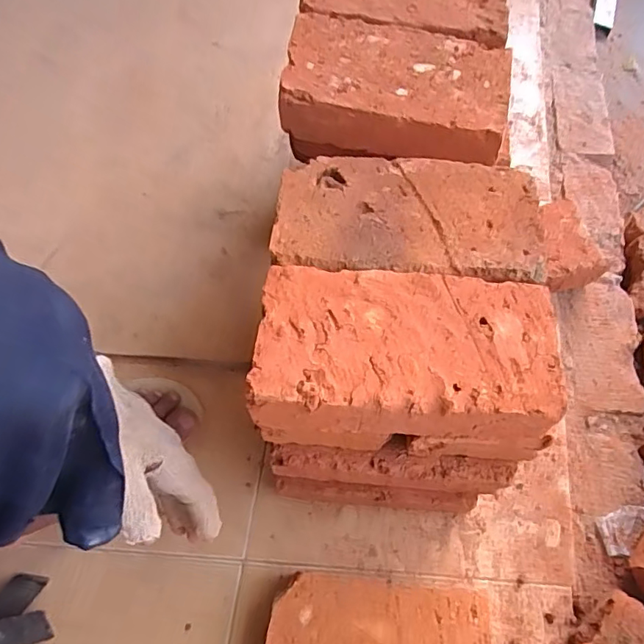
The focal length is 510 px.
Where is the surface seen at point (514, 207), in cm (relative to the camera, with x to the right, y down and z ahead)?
(14.7, -8.6, 37.1)

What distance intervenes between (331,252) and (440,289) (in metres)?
0.080

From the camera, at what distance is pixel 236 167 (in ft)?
2.371

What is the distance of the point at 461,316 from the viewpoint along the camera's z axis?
0.330m

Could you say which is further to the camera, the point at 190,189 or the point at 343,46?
the point at 190,189

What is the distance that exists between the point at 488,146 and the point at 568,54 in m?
0.579

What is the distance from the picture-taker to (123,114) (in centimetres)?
77.8

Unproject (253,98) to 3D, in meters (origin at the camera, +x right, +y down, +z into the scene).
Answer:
(-0.087, -0.314, 0.779)

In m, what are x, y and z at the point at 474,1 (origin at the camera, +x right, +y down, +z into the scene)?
(0.145, -0.296, 0.478)

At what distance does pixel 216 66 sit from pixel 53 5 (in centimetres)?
29.7

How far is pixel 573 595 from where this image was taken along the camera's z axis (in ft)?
1.485

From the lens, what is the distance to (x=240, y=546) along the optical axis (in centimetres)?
51.0

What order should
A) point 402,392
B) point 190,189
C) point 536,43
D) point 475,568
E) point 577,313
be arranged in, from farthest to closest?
point 536,43, point 190,189, point 577,313, point 475,568, point 402,392

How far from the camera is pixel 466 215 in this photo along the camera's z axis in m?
0.369

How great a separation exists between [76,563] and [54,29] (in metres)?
0.772

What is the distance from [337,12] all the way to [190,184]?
313 millimetres

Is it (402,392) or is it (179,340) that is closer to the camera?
(402,392)

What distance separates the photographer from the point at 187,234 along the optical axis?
67.7 centimetres

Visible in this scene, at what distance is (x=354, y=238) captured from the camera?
1.199 feet

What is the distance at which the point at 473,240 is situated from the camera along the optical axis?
359 millimetres

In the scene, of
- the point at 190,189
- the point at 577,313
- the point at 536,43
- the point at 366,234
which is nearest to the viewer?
the point at 366,234

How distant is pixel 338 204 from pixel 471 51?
20.9cm

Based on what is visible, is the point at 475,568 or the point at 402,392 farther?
the point at 475,568
